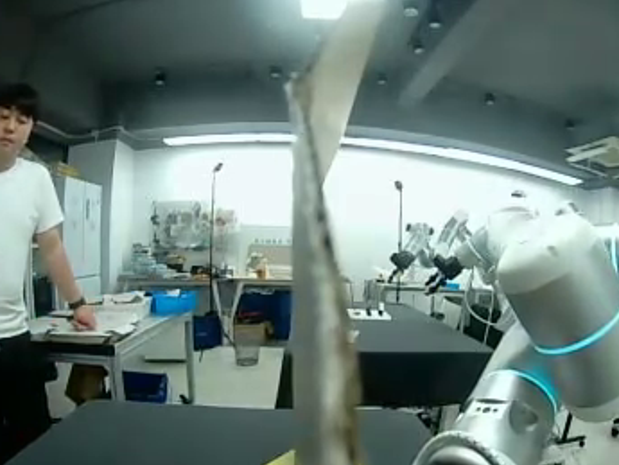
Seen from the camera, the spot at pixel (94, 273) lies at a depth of 376.9 cm.
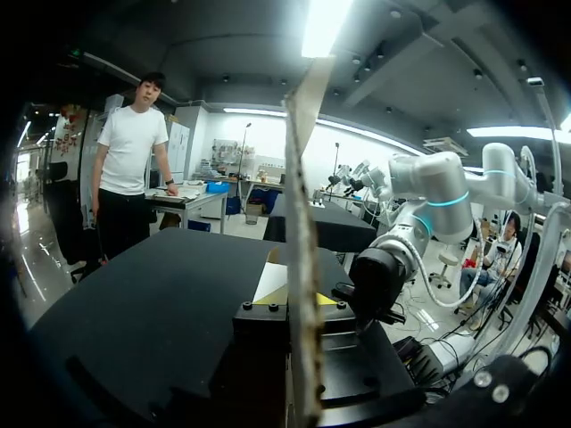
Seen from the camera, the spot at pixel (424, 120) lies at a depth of 361.0 cm.
